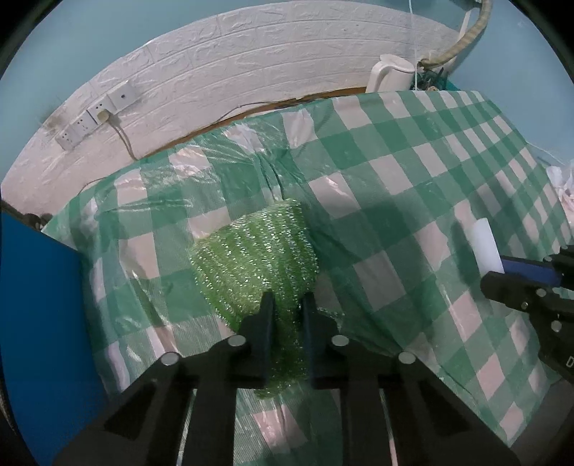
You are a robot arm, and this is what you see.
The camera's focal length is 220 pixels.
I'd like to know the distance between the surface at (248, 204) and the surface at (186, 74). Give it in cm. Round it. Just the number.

60

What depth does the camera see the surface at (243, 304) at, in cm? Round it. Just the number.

11

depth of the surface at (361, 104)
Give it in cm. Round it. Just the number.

17

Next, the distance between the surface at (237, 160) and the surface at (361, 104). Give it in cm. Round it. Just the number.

13

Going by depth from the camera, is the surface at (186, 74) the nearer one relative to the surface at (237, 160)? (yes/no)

no

